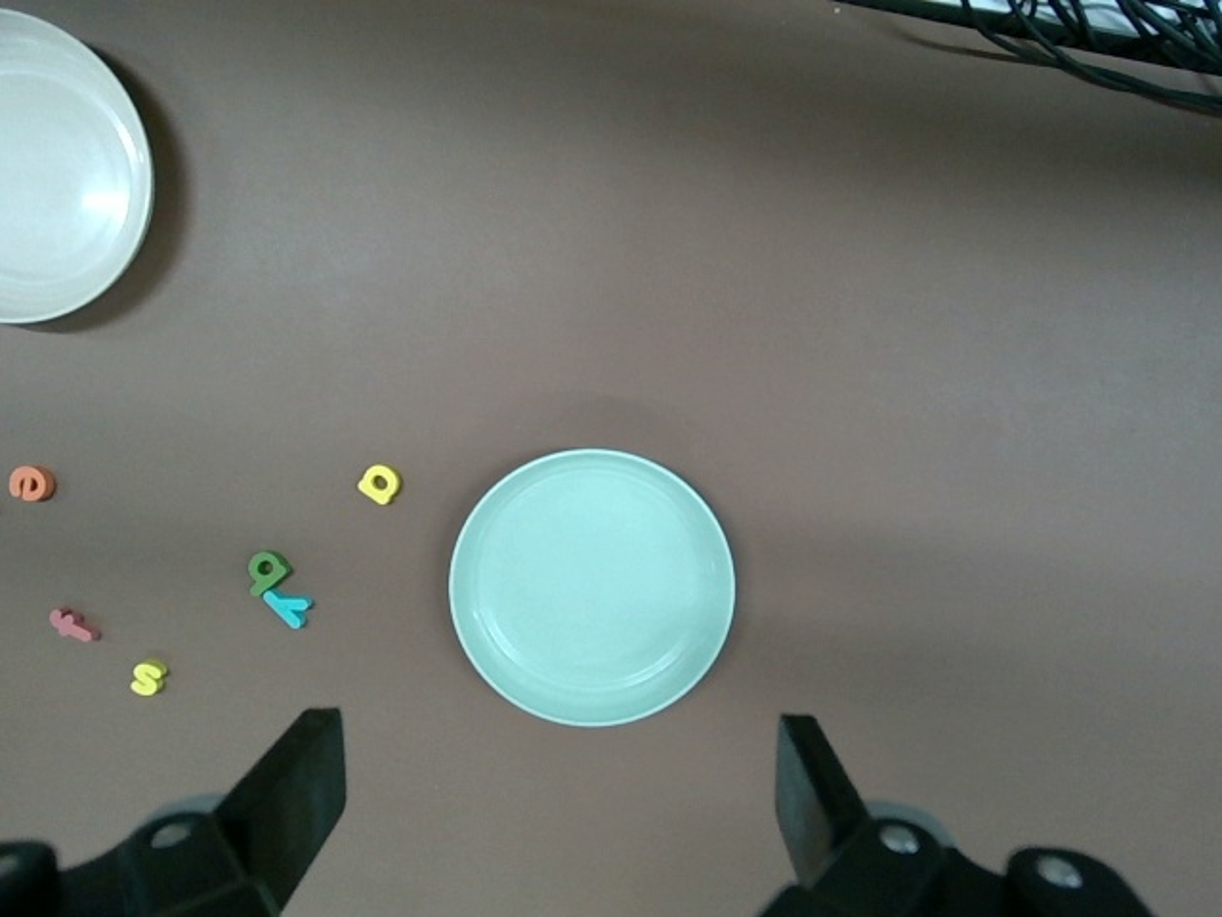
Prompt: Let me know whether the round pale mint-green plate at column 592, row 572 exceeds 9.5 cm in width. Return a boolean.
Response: true

